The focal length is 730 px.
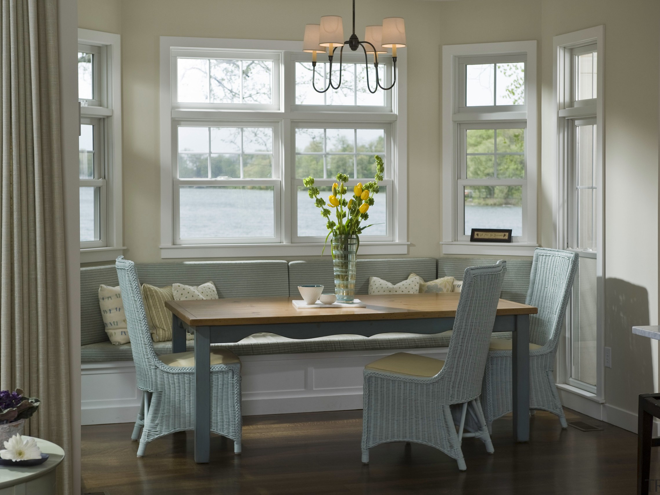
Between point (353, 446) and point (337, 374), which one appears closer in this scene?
point (353, 446)

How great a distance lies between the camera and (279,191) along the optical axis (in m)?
5.27

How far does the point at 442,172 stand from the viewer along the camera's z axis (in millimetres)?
5409

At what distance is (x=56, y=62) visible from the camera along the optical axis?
9.00 ft

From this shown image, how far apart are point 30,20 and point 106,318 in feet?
7.29

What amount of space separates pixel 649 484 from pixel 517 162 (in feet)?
9.04

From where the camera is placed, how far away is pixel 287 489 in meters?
3.28

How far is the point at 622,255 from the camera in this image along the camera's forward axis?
4.18 m

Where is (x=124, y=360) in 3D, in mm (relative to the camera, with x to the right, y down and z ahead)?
(-1241, 682, 4378)

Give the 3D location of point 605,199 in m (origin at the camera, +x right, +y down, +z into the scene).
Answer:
(1.63, -0.29, 4.29)

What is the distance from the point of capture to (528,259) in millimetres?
5125

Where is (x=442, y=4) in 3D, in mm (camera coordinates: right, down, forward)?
(831, -1795, 5359)

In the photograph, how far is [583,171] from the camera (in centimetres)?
471

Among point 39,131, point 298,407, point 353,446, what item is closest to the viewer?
point 39,131

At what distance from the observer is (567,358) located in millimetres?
4780

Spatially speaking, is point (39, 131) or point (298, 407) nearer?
point (39, 131)

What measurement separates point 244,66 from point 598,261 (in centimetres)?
275

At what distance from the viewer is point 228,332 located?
360 centimetres

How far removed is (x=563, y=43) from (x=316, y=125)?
1779 mm

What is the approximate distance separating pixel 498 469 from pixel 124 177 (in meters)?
3.06

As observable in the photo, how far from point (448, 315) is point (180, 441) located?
5.36 ft

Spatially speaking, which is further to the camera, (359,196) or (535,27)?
(535,27)

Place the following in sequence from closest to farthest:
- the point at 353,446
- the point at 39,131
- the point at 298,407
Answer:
the point at 39,131
the point at 353,446
the point at 298,407
